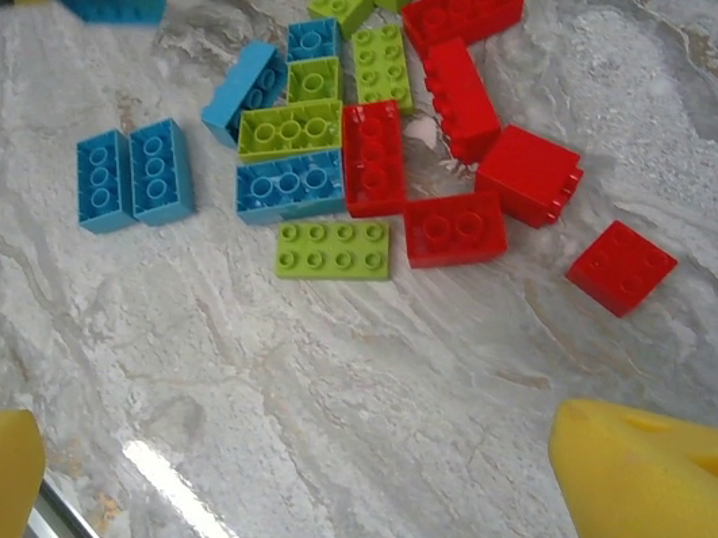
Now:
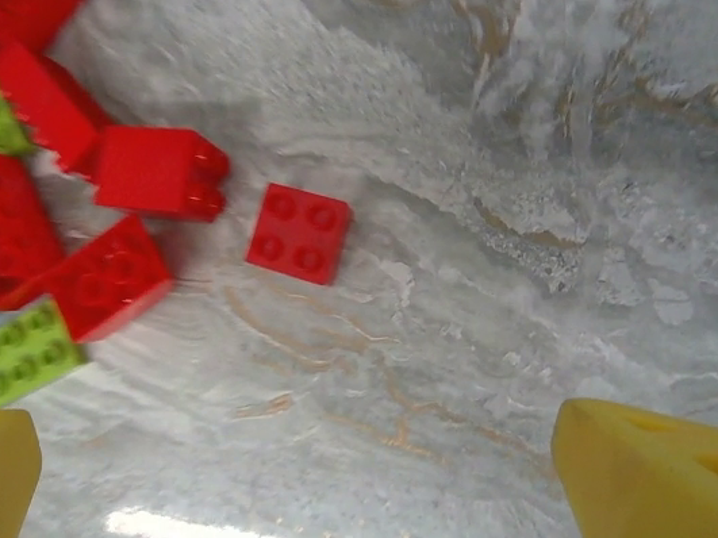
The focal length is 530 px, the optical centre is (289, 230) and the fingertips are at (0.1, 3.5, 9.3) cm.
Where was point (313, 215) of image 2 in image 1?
[645, 256]
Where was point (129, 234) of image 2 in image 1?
[486, 204]
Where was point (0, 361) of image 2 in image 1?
[326, 245]
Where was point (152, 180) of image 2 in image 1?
[532, 175]
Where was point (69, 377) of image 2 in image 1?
[367, 283]
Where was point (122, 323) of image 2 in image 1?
[439, 265]
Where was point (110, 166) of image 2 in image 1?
[500, 151]
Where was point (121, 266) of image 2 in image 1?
[468, 223]
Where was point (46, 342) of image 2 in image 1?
[371, 249]
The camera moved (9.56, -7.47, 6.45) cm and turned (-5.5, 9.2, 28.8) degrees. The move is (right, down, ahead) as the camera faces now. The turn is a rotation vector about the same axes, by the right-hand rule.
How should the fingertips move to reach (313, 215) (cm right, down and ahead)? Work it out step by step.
Match in image 1: (645, 256)
Lens distortion: small
With the camera's turn undone = (645, 256) rotated by (5.5, -9.2, -28.8) degrees = (499, 65)
Parallax in x = 499 - 313 = 186 px
Pixels from centre = 499 - 289 = 210 px
Depth = (focal length × move right - pixels from centre × move ahead) / parallax = (530 × 9.56 - 210 × 6.45) / 186 = (5066.8 - 1354.5) / 186 = 3712.3 / 186 = 20.0 cm
Right of the camera = (x - centre x) × depth / focal length = (313 - 289) × 20.0 / 530 = 0.9 cm
Down from the camera = (y - centre y) × depth / focal length = (215 - 230) × 20.0 / 530 = -0.6 cm
From the fingertips = (right, down, depth) - fingertips = (0.9, -0.6, 20.0) - (0.1, 3.5, 9.3) = (0.8, -4.1, 10.7) cm
Between the fingers? no
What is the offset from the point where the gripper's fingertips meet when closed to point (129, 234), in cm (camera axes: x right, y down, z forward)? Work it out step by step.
Match in image 1: (486, 204)
Lens distortion: small
With the camera's turn undone = (486, 204) rotated by (5.5, -9.2, -28.8) degrees = (352, 87)
Parallax in x = 352 - 129 = 223 px
Pixels from centre = 352 - 289 = 63 px
Depth = (focal length × move right - pixels from centre × move ahead) / parallax = (530 × 9.56 - 63 × 6.45) / 223 = (5066.8 - 406.35) / 223 = 4660.45 / 223 = 20.9 cm
Right of the camera = (x - centre x) × depth / focal length = (129 - 289) × 20.9 / 530 = -6.3 cm
Down from the camera = (y - centre y) × depth / focal length = (234 - 230) × 20.9 / 530 = 0.2 cm
From the fingertips = (right, down, depth) - fingertips = (-6.3, 0.2, 20.9) - (0.1, 3.5, 9.3) = (-6.4, -3.3, 11.6) cm
Between the fingers? no
